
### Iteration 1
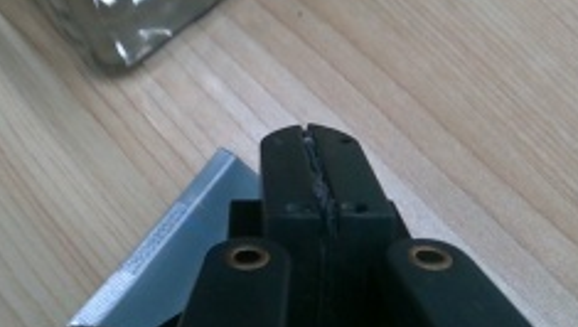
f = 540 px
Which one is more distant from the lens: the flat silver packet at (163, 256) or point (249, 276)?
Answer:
the flat silver packet at (163, 256)
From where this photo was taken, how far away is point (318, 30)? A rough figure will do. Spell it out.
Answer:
seven inches
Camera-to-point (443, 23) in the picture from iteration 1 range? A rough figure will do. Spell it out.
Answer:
seven inches
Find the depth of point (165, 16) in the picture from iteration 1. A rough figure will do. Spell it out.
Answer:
six inches

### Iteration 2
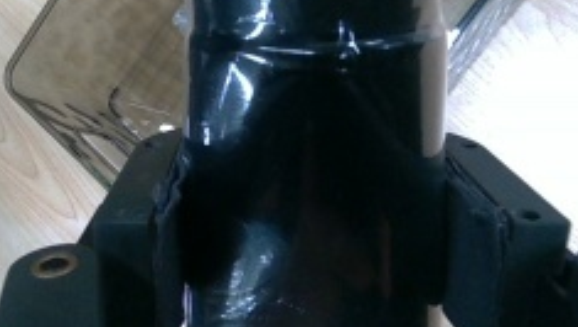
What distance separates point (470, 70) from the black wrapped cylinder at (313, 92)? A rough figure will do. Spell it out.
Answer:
eight inches
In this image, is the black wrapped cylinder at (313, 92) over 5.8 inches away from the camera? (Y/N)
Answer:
N
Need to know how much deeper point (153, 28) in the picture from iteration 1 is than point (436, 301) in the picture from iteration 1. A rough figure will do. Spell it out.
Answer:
four inches

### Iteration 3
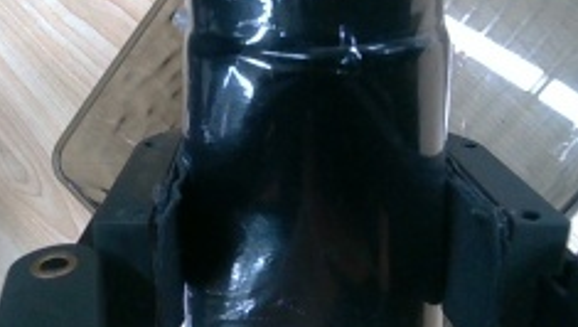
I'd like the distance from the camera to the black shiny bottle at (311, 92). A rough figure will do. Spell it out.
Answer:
three inches
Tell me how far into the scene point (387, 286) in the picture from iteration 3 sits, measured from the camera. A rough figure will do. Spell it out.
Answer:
three inches
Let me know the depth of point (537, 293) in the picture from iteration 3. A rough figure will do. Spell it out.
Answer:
three inches

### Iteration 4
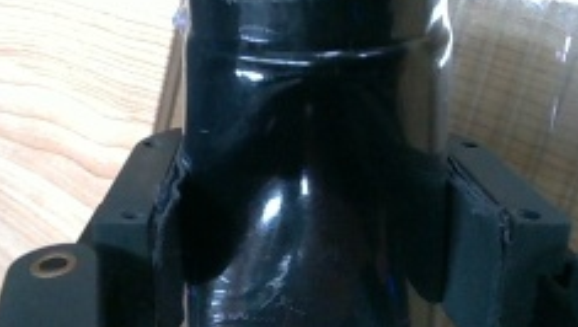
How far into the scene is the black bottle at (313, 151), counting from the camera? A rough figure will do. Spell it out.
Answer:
three inches
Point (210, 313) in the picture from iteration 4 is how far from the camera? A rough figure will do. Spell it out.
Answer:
three inches
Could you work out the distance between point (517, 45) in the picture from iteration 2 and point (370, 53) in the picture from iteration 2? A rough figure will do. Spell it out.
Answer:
eight inches
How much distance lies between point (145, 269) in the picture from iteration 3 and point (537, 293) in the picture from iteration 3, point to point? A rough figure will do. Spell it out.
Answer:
two inches
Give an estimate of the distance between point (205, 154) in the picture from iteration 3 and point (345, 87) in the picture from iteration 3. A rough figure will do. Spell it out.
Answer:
one inch
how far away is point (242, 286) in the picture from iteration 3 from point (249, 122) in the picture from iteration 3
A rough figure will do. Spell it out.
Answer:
one inch
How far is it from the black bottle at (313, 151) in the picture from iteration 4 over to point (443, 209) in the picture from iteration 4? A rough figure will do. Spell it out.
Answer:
one inch
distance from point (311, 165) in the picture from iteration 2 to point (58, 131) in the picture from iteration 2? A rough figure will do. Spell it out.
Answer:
seven inches
